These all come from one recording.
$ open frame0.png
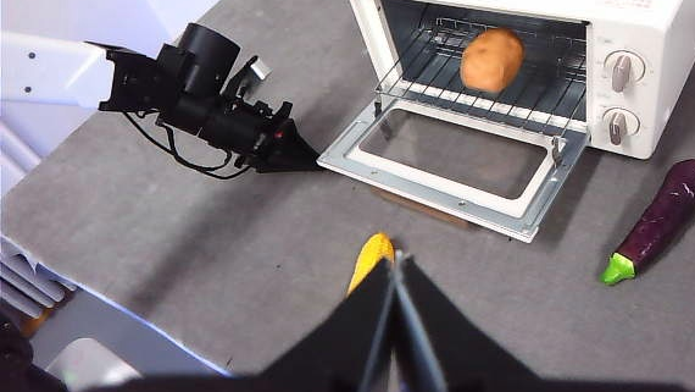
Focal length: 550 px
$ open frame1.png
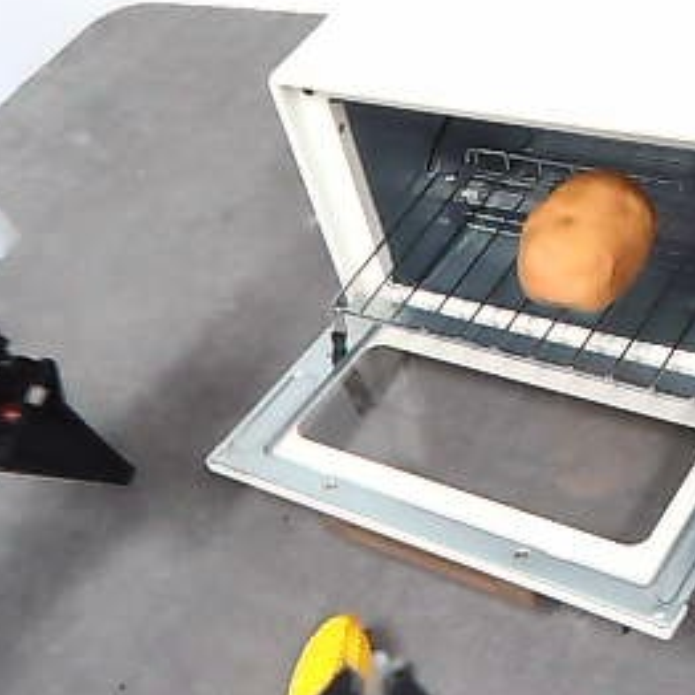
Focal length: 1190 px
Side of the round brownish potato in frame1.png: right.
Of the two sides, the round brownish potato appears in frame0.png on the right.
